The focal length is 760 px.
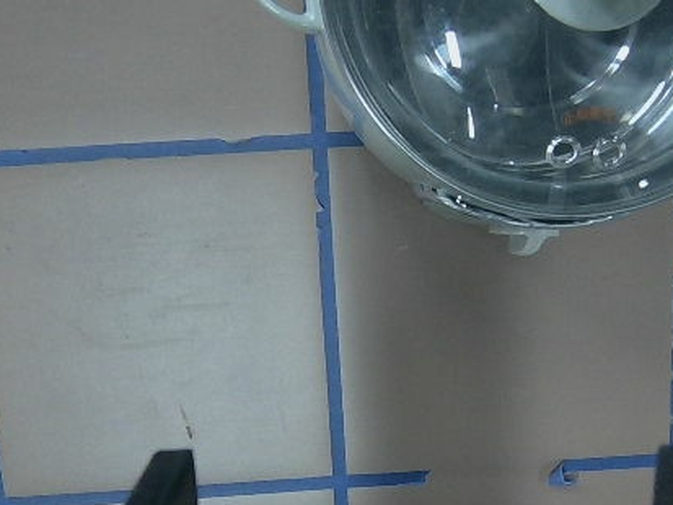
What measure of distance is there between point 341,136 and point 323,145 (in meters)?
0.01

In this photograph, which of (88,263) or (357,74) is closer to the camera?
(357,74)

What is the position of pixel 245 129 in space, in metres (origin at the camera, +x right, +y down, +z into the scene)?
(-0.059, -0.079, 0.499)

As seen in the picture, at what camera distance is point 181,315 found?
0.52 m

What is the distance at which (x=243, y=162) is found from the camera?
19.77 inches

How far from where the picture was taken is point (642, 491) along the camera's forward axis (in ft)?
1.75

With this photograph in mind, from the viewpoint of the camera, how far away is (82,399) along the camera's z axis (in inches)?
20.78

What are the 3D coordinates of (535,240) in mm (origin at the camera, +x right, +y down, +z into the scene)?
(105, -6, 399)

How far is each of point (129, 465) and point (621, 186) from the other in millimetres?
378

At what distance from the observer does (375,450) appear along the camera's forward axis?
531 mm

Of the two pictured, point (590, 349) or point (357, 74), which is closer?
point (357, 74)

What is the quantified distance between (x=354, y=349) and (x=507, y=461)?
0.14 meters

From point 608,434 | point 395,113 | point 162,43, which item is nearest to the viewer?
point 395,113

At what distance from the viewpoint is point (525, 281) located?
512 millimetres

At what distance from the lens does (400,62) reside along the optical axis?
0.37m

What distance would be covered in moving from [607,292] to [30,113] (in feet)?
1.30

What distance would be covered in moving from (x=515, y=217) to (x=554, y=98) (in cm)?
6.1

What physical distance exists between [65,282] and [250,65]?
7.41 inches

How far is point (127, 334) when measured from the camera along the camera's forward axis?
52.1cm

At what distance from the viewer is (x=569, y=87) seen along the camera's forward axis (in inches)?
14.49

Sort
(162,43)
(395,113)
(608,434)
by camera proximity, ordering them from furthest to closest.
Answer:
(608,434)
(162,43)
(395,113)

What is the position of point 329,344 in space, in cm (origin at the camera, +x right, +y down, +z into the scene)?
(-0.4, 6.3, 52.0)

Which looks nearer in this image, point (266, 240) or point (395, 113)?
point (395, 113)
